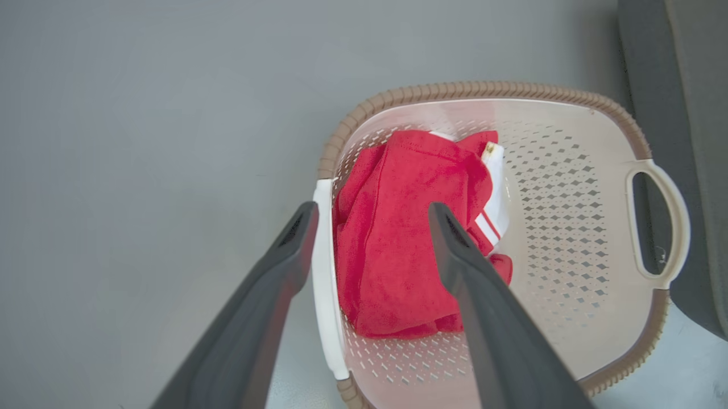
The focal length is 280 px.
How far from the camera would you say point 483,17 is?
0.36 metres

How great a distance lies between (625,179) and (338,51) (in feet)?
1.00

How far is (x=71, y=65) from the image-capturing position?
24.6 centimetres

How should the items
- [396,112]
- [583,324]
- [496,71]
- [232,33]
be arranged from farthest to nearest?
[496,71] → [232,33] → [583,324] → [396,112]

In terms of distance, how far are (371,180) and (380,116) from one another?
0.05m

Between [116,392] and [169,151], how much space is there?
22.6cm

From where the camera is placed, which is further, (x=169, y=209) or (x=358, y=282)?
(x=169, y=209)

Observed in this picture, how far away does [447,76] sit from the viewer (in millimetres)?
344

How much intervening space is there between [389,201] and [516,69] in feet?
1.00

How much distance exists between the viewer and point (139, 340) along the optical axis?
243 millimetres

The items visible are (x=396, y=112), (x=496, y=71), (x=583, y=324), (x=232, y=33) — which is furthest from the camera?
(x=496, y=71)

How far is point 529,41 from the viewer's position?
1.252ft

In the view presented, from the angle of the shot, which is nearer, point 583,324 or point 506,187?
point 583,324

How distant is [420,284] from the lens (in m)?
0.21

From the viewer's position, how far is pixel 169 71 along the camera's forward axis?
0.877 feet

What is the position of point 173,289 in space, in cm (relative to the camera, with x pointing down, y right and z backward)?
(8.8, -17.6, -25.4)

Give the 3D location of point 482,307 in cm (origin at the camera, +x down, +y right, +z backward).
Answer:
(2.7, 2.9, -6.6)

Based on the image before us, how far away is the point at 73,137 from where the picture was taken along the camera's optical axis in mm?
244

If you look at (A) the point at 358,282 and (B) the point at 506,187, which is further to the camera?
(B) the point at 506,187

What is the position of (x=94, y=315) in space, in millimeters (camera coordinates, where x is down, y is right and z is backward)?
(108, -241, -237)

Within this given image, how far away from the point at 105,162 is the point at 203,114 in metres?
0.10

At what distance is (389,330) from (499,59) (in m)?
0.36

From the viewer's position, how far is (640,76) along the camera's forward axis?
34.2 cm
